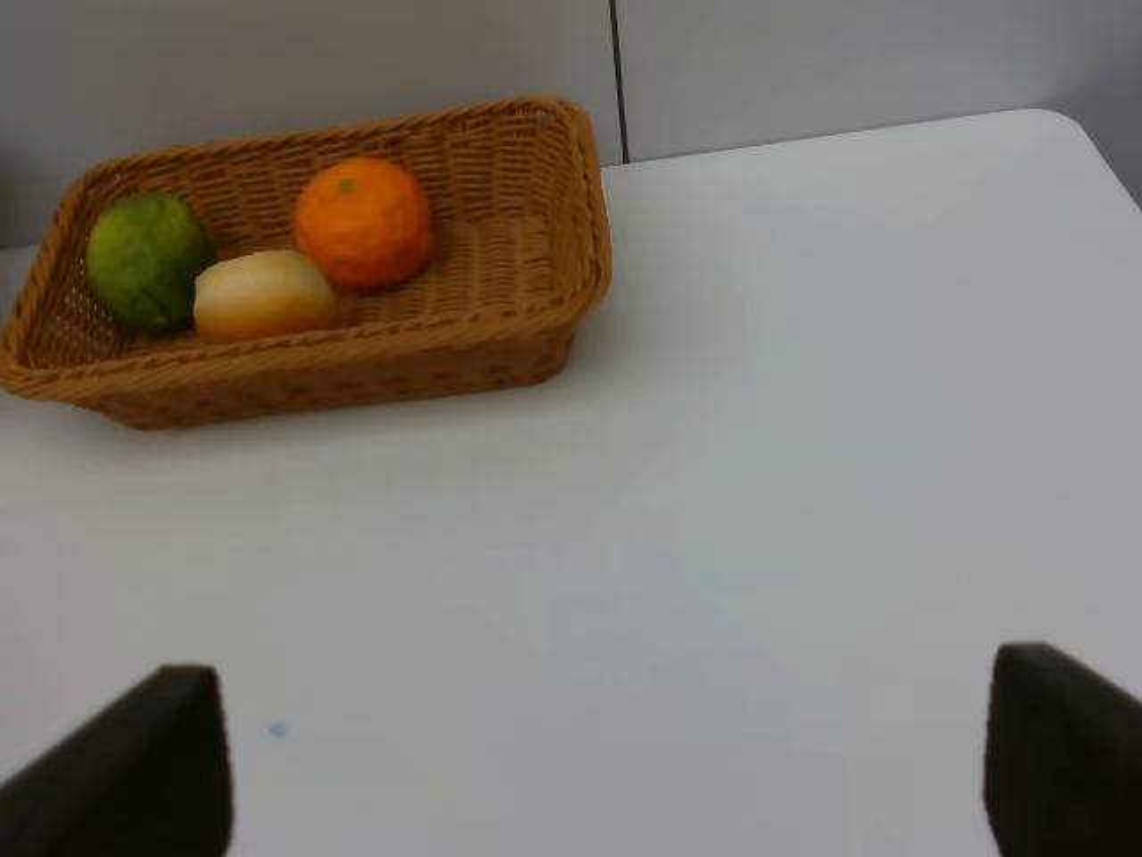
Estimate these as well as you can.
Prompt: The lime at [148, 249] sits toward which compass direction, west or east, if this photo was taken with the camera level and looking north?
Response: west

Prompt: Which arrow key, right or left, moves a cursor on this image from the orange at [363, 224] toward the lime at [148, 249]?
Response: left

